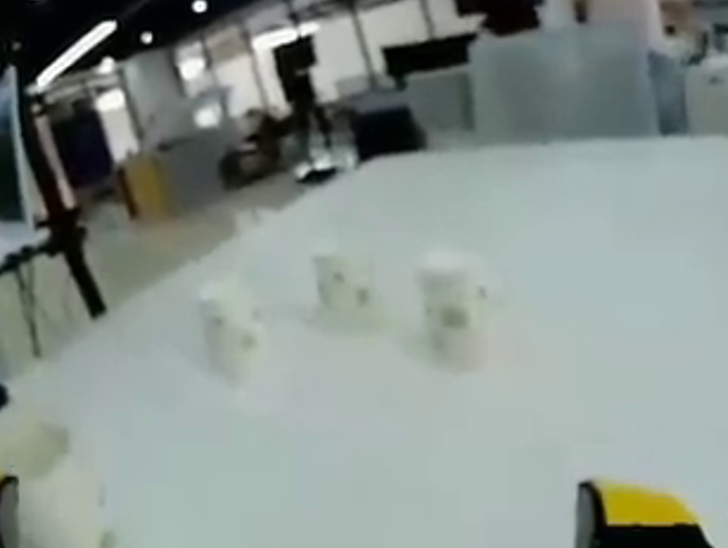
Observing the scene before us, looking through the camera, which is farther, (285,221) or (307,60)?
(307,60)

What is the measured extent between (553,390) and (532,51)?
964 mm

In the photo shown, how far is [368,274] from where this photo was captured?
0.465 m

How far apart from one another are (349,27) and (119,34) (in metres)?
2.800

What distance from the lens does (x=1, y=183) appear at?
647mm

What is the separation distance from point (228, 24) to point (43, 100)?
242.0cm

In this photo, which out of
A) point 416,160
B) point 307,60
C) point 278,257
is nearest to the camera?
point 278,257

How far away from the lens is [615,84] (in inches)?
37.98

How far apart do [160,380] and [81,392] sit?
100mm

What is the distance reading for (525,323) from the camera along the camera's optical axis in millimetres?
426

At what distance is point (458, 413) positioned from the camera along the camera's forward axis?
339 millimetres

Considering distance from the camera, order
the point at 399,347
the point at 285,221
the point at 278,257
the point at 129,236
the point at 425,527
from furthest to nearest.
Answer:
the point at 129,236 > the point at 285,221 > the point at 278,257 > the point at 399,347 > the point at 425,527

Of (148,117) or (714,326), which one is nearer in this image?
(714,326)

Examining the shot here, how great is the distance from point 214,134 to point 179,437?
5413 mm

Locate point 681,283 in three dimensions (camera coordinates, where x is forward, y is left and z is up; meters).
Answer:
(0.412, -0.306, -0.010)

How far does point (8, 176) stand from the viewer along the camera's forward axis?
1.948 feet

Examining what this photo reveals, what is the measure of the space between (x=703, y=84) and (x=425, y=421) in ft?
8.876

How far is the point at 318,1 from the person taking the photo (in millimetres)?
5491

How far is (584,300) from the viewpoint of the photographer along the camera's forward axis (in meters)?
0.435

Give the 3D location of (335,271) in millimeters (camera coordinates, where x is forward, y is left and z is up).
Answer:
(451, 25, 2)

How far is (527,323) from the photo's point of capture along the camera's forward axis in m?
0.424

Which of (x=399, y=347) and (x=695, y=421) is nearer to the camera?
(x=695, y=421)

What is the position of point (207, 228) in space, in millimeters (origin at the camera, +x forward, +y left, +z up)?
(4495, 1442, 419)
